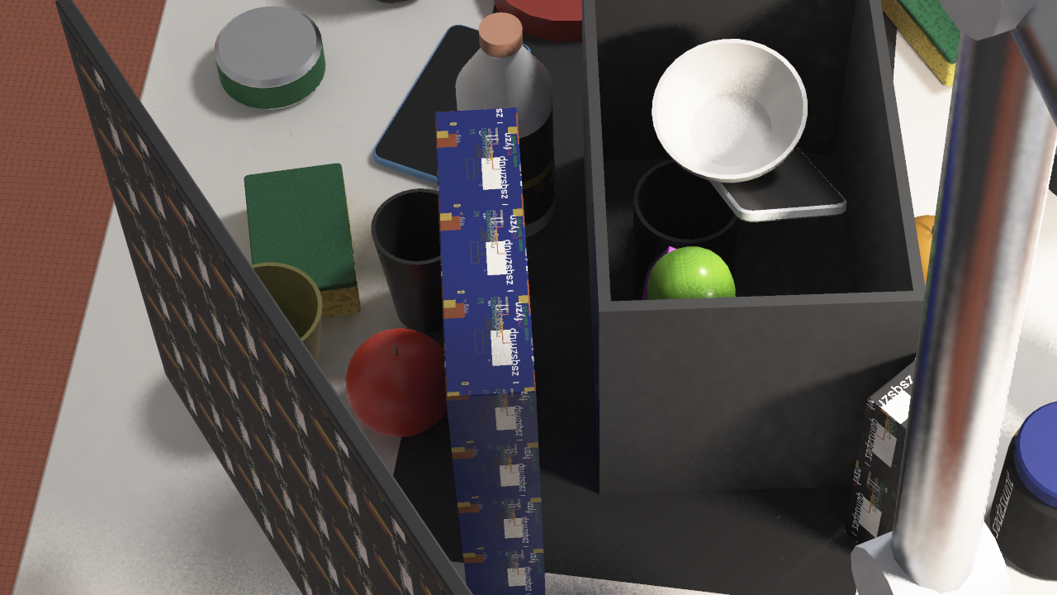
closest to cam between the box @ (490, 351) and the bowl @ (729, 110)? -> The box
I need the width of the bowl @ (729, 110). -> 0.11m
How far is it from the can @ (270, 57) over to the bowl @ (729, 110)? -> 0.39m
